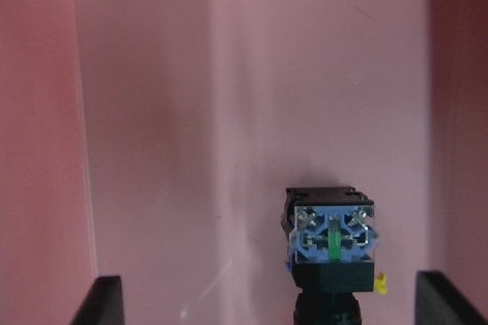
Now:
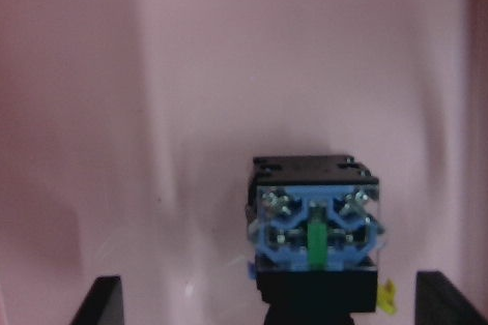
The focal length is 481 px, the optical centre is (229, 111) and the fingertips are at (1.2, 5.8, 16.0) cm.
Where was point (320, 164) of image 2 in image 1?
[333, 192]
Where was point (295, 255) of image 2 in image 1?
[320, 252]
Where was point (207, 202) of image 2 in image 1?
[253, 219]
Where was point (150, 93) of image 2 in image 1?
[217, 140]
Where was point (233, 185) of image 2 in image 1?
[271, 208]
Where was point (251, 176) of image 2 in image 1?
[286, 201]
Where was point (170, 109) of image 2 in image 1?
[230, 152]
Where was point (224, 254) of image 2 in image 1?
[264, 256]
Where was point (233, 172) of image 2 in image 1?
[271, 198]
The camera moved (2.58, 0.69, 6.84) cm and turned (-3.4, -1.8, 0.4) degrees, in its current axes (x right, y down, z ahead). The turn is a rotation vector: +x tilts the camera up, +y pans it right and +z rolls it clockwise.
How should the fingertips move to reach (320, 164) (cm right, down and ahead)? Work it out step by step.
Match in image 1: (333, 192)
Lens distortion: small
Corrected for the turn = (333, 192) rotated by (3.4, 1.8, -0.4) degrees = (348, 163)
Shift in x = 348 − 320 = 28 px
Pixels from centre = 348 − 229 = 119 px
Depth = (focal length × move right − pixels from centre × move ahead) / shift = (481 × 2.58 − 119 × 6.84) / 28 = (1240.98 − 813.96) / 28 = 427.02 / 28 = 15.3 cm
Right of the camera = (x − centre x) × depth / focal length = (320 − 229) × 15.3 / 481 = 2.9 cm
Down from the camera = (y − centre y) × depth / focal length = (164 − 111) × 15.3 / 481 = 1.7 cm
Offset = (right, down, depth) − fingertips = (2.9, 1.7, 15.3) − (1.2, 5.8, 16.0) = (1.7, -4.1, -0.7) cm
If I closed now, would that point be between the fingertips? no
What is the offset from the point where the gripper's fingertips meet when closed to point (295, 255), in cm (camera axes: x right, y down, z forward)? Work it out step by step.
Match in image 1: (320, 252)
Lens distortion: small
Corrected for the turn = (320, 252) rotated by (3.4, 1.8, -0.4) degrees = (335, 222)
Shift in x = 335 − 295 = 40 px
Pixels from centre = 335 − 229 = 106 px
Depth = (focal length × move right − pixels from centre × move ahead) / shift = (481 × 2.58 − 106 × 6.84) / 40 = (1240.98 − 725.04) / 40 = 515.94 / 40 = 12.9 cm
Right of the camera = (x − centre x) × depth / focal length = (295 − 229) × 12.9 / 481 = 1.8 cm
Down from the camera = (y − centre y) × depth / focal length = (255 − 111) × 12.9 / 481 = 3.9 cm
Offset = (right, down, depth) − fingertips = (1.8, 3.9, 12.9) − (1.2, 5.8, 16.0) = (0.6, -1.9, -3.1) cm
If I closed now, would that point be between the fingertips? no
